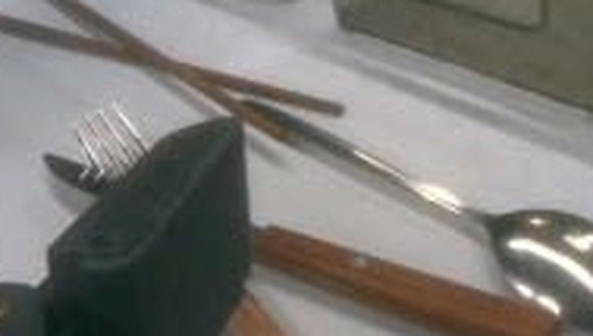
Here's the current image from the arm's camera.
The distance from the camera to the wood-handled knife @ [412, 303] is 19.6 cm.
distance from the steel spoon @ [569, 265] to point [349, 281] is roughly 6.8 cm
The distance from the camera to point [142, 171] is 8.6 cm.
